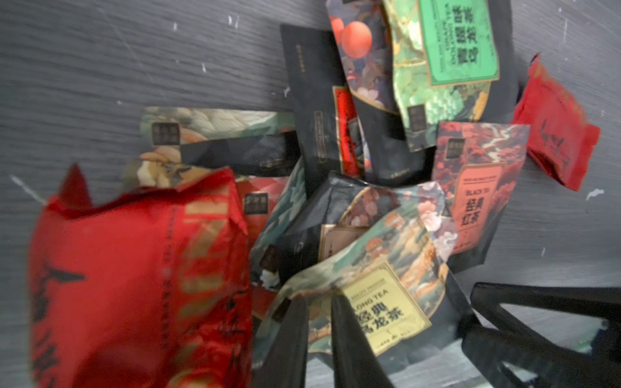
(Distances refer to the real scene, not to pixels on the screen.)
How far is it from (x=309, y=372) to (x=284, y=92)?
140mm

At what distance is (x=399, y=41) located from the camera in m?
0.082

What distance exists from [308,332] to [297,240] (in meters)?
0.033

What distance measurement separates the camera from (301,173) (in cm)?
9.2

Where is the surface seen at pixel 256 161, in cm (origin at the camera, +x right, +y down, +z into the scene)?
(-2.5, -1.1, 9.4)

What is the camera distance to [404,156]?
0.305 ft

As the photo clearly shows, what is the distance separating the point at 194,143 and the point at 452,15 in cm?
11.6

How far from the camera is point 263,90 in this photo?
98 millimetres

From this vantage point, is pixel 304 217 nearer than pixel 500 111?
Yes

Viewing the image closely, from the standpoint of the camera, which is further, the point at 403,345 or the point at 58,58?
the point at 403,345

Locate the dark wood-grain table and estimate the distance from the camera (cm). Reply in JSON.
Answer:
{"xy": [101, 66], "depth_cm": 7.8}

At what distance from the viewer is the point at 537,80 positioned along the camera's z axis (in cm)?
14.7

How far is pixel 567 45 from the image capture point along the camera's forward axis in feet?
0.574

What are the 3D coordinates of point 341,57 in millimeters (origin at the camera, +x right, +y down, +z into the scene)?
(11, -49, 86)

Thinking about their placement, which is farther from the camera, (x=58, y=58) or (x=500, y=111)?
(x=500, y=111)

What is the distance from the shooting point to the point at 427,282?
0.095m

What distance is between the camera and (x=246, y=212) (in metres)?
0.085

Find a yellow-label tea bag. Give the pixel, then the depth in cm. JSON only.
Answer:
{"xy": [379, 309], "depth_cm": 9.2}

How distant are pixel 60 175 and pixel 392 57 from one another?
0.131 m
